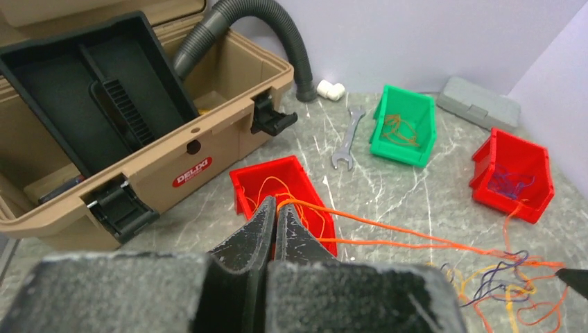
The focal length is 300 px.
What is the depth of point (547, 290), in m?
0.52
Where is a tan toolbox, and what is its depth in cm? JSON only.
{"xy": [239, 72], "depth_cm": 60.3}
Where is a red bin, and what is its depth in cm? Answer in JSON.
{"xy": [511, 182], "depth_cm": 66.0}
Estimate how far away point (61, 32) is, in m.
0.44
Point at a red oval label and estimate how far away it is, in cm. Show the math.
Location: (199, 168)
Edges: (172, 185), (211, 159)
Span in the image = sqrt((211 - 172)**2 + (185 - 159)**2) = 47 px
Physical span ~ 7.6 cm
Distance from the camera = focal length * physical span / span in the image = 300 * 7.6 / 47 = 48.5 cm
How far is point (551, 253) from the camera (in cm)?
56.8
